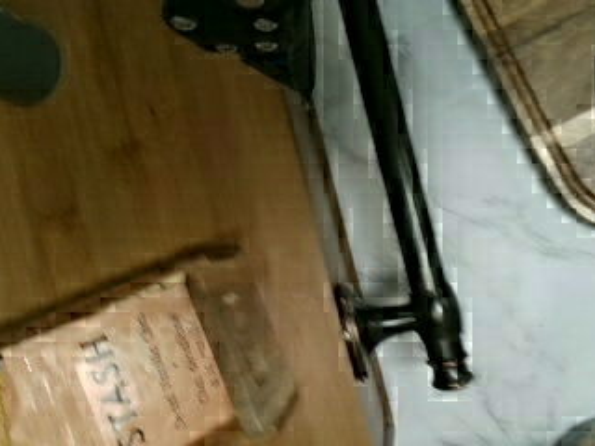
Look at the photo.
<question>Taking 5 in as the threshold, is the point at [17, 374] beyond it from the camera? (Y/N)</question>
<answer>Y.</answer>
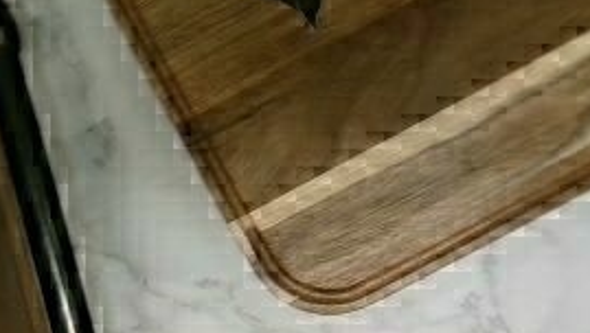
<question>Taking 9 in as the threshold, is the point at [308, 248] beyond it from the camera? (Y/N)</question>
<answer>Y.</answer>
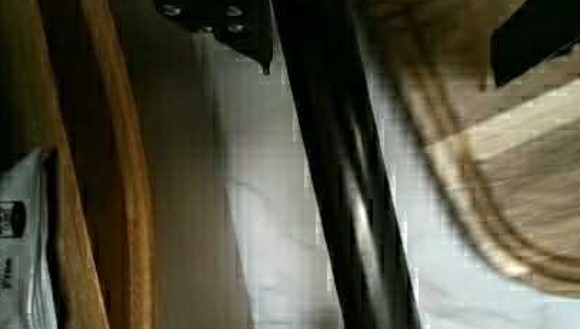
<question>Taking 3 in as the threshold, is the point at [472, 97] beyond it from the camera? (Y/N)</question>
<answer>Y.</answer>
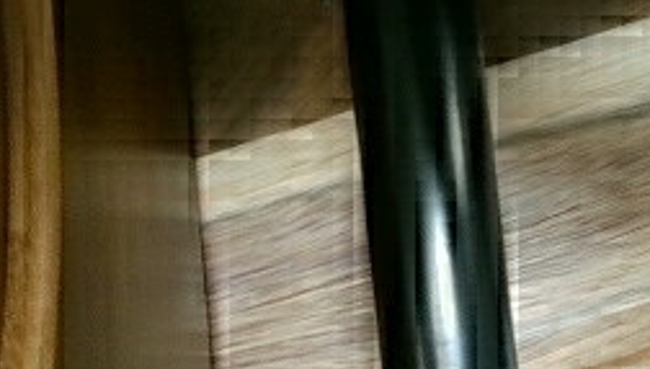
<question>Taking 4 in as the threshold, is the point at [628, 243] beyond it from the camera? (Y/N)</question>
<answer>Y.</answer>
